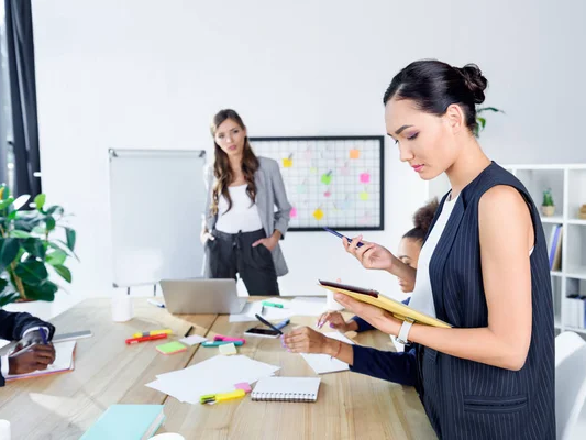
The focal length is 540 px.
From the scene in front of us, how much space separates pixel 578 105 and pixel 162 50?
304 cm

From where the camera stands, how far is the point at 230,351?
1.67m

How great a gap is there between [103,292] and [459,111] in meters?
3.46

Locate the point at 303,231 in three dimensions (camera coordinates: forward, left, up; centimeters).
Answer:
(397, -8, -9)

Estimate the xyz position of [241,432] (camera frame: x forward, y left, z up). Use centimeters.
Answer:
(117, 11, -46)

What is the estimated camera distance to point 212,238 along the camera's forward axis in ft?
10.1

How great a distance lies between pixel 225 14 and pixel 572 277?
9.61 ft

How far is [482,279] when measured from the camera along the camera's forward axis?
1.09 metres

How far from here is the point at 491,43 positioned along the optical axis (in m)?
3.86

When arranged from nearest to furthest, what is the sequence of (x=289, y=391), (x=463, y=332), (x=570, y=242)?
(x=463, y=332), (x=289, y=391), (x=570, y=242)

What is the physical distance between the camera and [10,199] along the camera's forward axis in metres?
3.03

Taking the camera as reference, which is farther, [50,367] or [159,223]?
[159,223]

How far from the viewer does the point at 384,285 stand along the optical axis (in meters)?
4.03

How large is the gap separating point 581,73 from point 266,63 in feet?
7.44

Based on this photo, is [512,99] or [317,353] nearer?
[317,353]

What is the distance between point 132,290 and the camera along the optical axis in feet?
13.2

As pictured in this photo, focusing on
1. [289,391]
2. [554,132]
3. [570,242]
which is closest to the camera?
[289,391]

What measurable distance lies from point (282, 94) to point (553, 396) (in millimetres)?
3109

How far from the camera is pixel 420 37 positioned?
12.7 ft

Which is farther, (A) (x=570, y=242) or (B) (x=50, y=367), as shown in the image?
(A) (x=570, y=242)

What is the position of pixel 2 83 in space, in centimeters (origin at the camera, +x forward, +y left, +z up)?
(373, 199, 94)

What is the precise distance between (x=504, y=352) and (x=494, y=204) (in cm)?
29

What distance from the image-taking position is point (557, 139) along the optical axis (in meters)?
3.86
